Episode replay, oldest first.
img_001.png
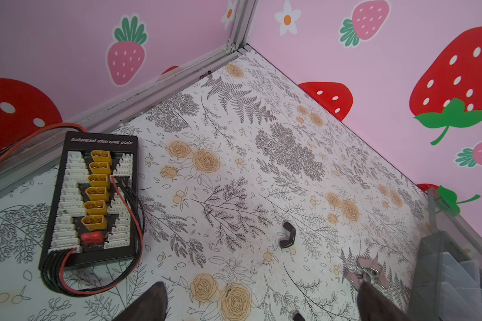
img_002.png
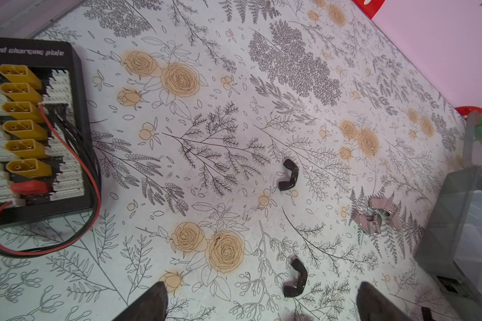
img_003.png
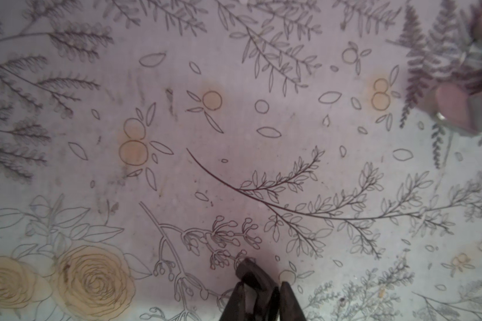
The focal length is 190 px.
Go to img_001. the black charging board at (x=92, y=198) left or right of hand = left
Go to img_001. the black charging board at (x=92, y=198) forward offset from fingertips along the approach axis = 11.0 cm
